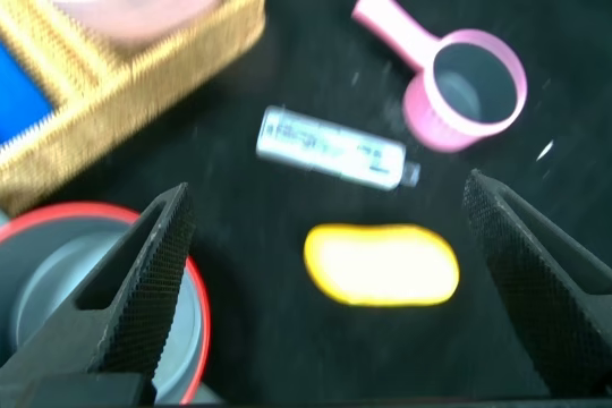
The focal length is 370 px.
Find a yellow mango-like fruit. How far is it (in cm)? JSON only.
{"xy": [377, 265], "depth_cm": 26.1}
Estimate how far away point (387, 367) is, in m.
0.29
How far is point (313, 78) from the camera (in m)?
0.33
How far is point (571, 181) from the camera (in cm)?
35.9
